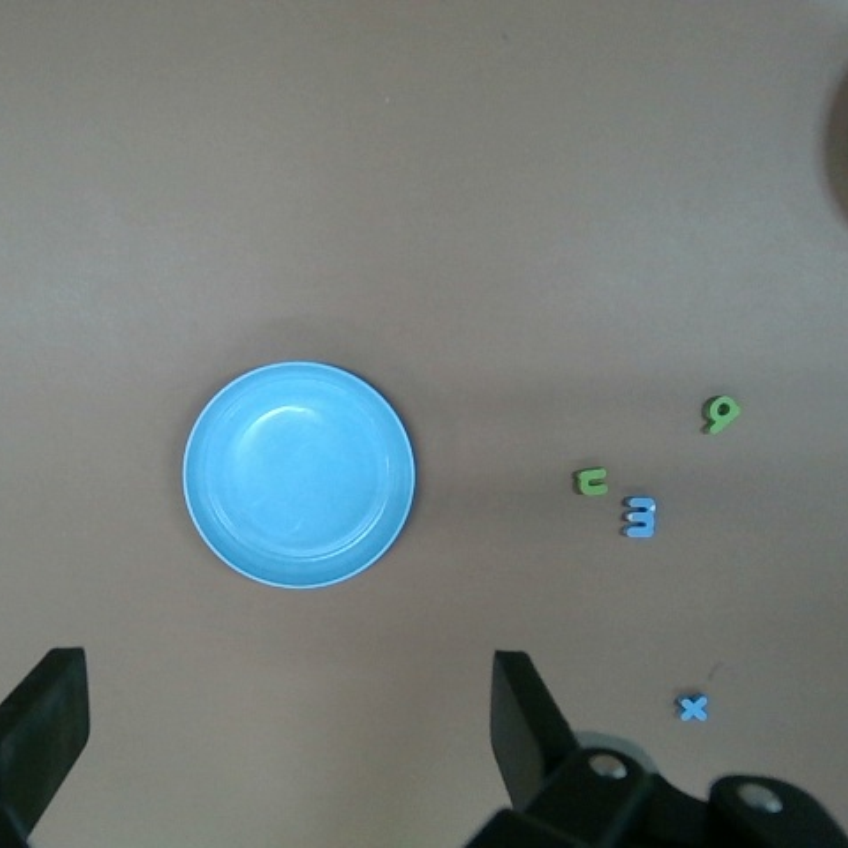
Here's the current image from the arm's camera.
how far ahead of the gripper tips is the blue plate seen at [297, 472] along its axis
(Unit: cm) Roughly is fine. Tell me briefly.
Around 45 centimeters to go.
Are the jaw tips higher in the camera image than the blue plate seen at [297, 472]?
No.
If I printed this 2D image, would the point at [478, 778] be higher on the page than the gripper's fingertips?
No.
